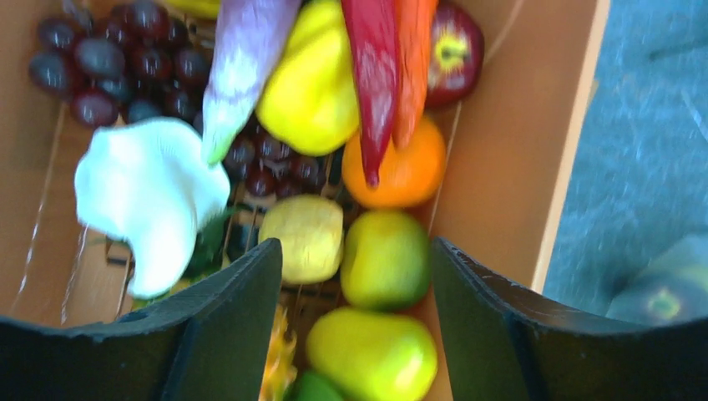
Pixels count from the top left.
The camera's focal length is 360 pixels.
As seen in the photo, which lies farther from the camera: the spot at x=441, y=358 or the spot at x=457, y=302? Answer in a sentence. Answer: Between the spot at x=441, y=358 and the spot at x=457, y=302, the object deeper in the scene is the spot at x=441, y=358.
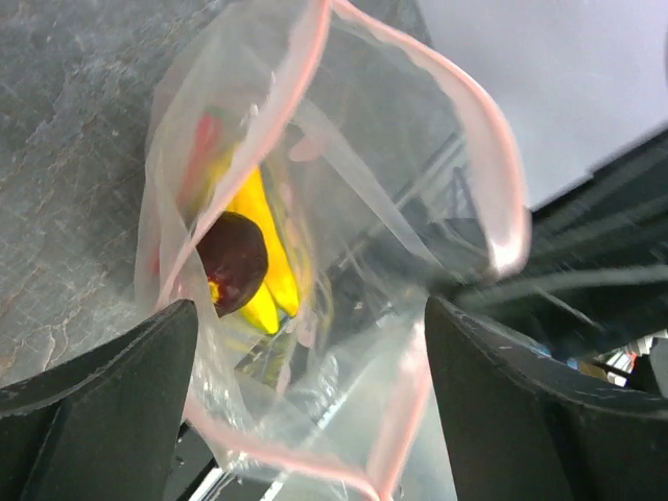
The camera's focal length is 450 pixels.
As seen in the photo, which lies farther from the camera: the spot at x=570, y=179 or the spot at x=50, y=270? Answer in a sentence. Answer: Between the spot at x=570, y=179 and the spot at x=50, y=270, the object deeper in the scene is the spot at x=570, y=179.
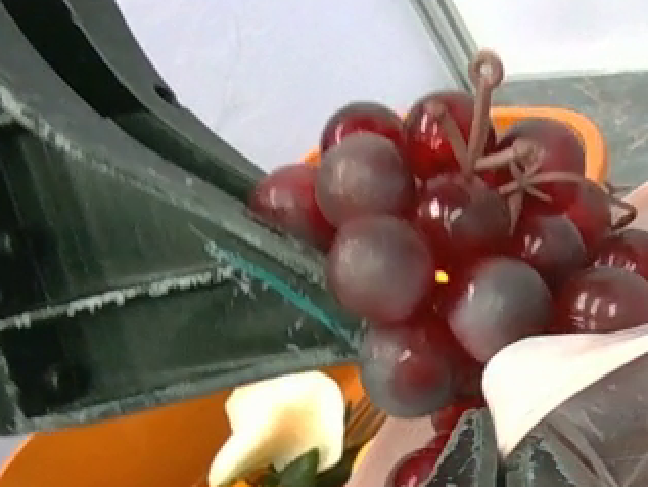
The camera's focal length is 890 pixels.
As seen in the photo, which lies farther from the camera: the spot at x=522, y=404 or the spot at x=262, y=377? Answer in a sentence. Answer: Between the spot at x=522, y=404 and the spot at x=262, y=377, the object deeper in the scene is the spot at x=262, y=377.
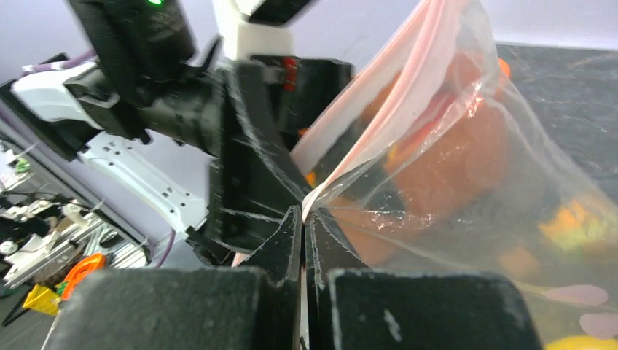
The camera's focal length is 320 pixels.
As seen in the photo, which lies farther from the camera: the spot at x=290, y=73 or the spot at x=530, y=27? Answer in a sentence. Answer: Between the spot at x=290, y=73 and the spot at x=530, y=27, the object deeper in the scene is the spot at x=530, y=27.
